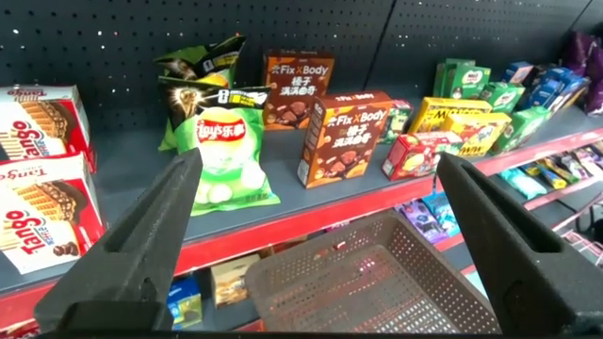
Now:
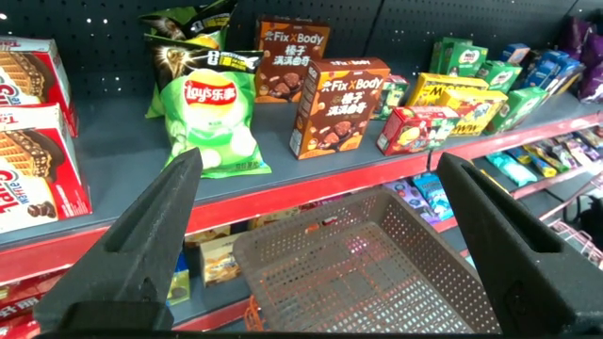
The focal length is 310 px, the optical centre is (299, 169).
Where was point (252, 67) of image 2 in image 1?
[260, 102]
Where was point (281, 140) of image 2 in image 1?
[288, 169]
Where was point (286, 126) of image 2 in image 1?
[294, 155]
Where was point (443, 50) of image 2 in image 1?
[446, 71]
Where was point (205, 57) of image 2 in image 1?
[216, 97]
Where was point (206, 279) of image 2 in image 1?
[217, 301]
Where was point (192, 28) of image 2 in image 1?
[203, 67]
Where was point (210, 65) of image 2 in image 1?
[220, 103]
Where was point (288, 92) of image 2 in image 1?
[295, 120]
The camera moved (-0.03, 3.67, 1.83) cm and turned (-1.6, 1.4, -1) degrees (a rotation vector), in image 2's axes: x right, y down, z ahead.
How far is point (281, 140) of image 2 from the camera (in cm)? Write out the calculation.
In image 1: (288, 169)
Lens distortion: small
With the camera's turn undone = (288, 169) rotated by (1.6, -1.4, 1) degrees = (280, 160)
Shift in y = 160 − 140 = 20 px
Pixels from centre = 160 − 169 = -9 px
Depth = (focal length × move down − pixels from centre × move ahead) / shift = (310 × 3.67 − (-9) × 1.83) / 20 = (1137.7 − (-16.47)) / 20 = 1154.17 / 20 = 57.7 cm
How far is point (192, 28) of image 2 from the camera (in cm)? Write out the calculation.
In image 1: (203, 67)
Lens distortion: small
With the camera's turn undone = (203, 67) rotated by (1.6, -1.4, 1) degrees = (196, 55)
Shift in y = 55 − 28 = 27 px
Pixels from centre = 55 − 169 = -114 px
Depth = (focal length × move down − pixels from centre × move ahead) / shift = (310 × 3.67 − (-114) × 1.83) / 27 = (1137.7 − (-208.62)) / 27 = 1346.32 / 27 = 49.9 cm
